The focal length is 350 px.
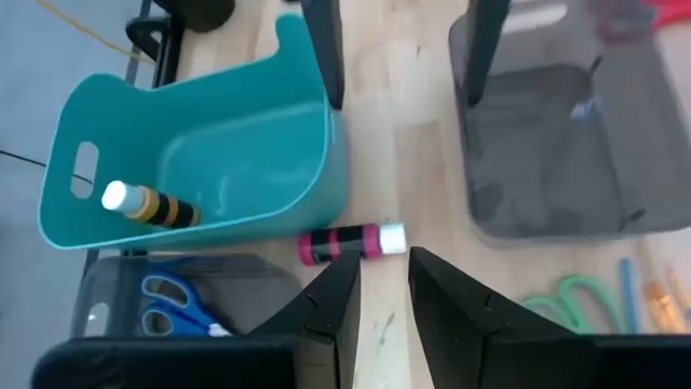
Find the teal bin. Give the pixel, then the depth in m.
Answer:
[205,141], 0.436 m

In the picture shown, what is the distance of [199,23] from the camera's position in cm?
48.0

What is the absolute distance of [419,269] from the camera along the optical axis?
0.092 m

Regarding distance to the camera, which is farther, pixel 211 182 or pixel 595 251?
pixel 211 182

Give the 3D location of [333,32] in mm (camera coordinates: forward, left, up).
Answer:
(140, 6, 66)

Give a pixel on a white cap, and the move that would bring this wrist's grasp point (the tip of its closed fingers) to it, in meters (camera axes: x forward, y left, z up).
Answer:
(393, 239), offset (0.207, -0.031, -0.018)

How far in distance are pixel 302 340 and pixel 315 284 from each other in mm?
42

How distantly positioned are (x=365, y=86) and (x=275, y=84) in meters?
0.100

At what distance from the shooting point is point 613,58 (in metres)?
0.308

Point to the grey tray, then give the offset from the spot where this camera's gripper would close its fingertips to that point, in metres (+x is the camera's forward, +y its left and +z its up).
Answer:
(561, 216), offset (0.193, -0.176, 0.003)

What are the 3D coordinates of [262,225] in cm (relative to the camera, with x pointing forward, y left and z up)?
(26.7, 6.5, -2.1)

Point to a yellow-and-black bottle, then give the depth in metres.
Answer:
[151, 203], 0.342 metres

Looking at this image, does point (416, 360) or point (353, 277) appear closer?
point (353, 277)

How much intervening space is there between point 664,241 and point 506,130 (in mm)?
153

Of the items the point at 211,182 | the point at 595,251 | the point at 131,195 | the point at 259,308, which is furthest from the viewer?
the point at 211,182

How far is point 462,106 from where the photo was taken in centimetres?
35.5

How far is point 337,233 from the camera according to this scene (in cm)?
32.2

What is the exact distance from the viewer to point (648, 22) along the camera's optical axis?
319 millimetres

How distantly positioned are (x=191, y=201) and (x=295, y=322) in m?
0.396

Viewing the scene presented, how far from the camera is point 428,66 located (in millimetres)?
383

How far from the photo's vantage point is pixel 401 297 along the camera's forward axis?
321 mm
